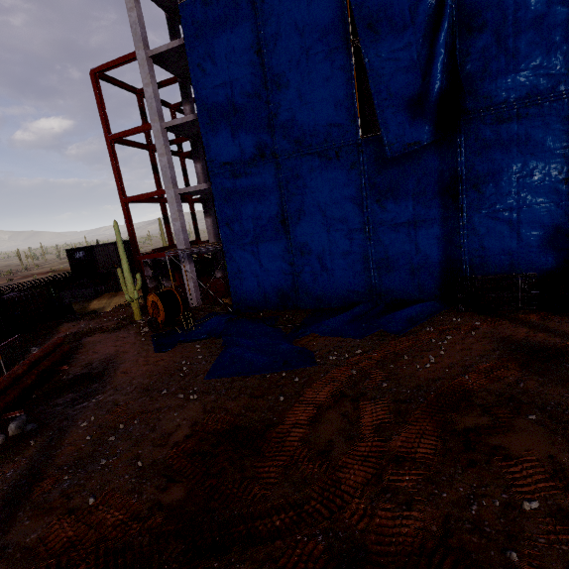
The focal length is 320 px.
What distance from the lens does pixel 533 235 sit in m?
13.4

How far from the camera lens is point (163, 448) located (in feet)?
26.1

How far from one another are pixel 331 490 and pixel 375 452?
51.6 inches

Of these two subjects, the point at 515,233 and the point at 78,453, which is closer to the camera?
the point at 78,453

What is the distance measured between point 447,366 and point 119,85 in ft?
85.7

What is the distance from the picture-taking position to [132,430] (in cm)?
882

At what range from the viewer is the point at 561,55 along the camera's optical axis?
11743mm

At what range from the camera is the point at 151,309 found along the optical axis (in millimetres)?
17663

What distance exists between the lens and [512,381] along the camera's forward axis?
331 inches

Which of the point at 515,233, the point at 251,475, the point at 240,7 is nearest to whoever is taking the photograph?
the point at 251,475

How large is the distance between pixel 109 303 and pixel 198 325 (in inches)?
529

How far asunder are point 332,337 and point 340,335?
33 cm

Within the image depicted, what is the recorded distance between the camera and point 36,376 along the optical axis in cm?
1233

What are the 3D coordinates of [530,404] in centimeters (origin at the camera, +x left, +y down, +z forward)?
(-571, 279, 745)

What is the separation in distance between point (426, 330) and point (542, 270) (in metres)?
6.17

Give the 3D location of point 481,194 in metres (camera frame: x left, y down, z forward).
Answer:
(-8.43, -3.86, 13.61)

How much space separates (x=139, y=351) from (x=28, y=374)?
4.05m

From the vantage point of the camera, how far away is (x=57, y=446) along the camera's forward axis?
8.57 meters

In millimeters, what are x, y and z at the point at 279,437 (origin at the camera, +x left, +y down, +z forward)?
(135, 3668, 7674)

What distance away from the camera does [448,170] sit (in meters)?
13.7

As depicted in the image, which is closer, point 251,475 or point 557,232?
point 251,475

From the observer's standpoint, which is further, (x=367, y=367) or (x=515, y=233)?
(x=515, y=233)

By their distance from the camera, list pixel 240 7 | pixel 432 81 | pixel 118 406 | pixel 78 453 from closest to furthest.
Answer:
pixel 78 453
pixel 118 406
pixel 432 81
pixel 240 7
